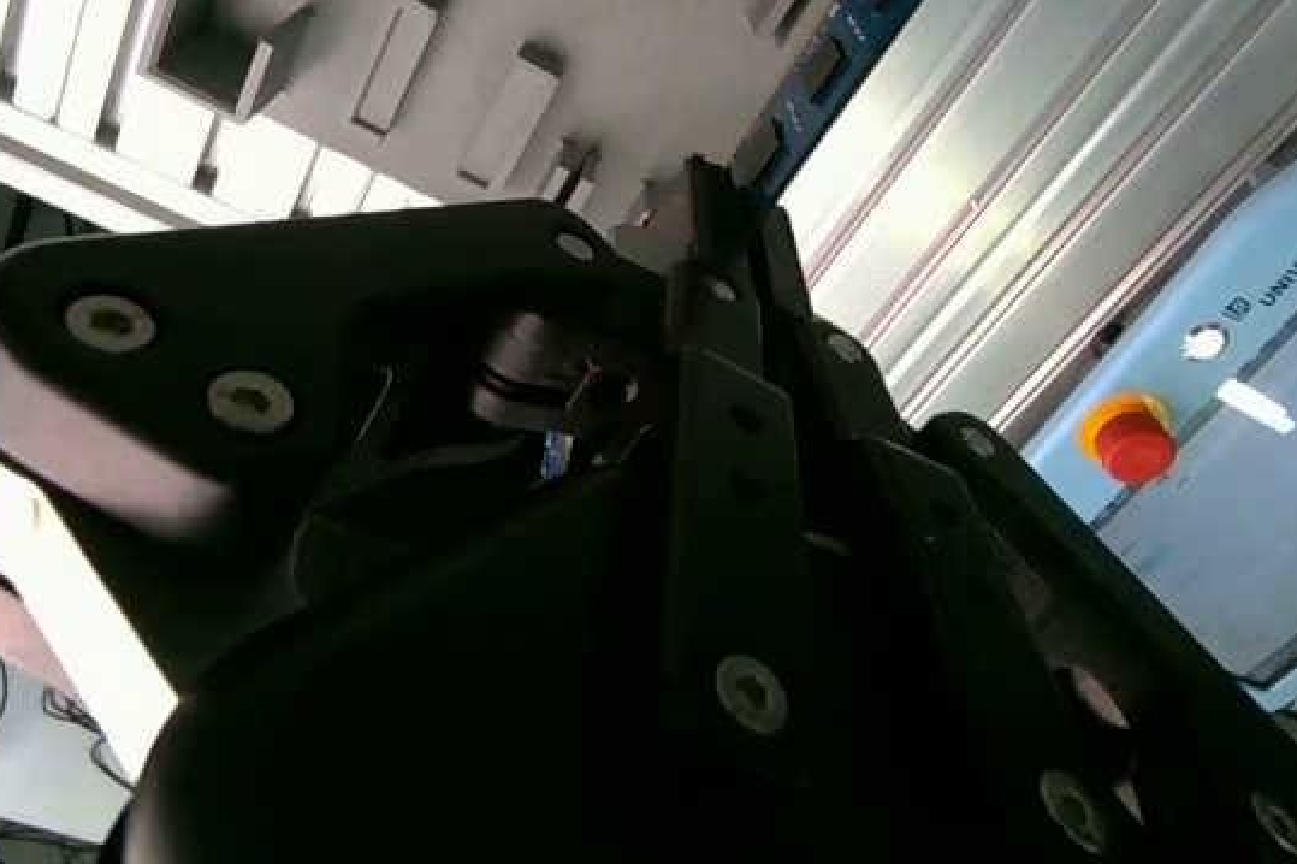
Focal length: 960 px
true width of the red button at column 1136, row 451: 3 cm
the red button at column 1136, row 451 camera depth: 38 cm
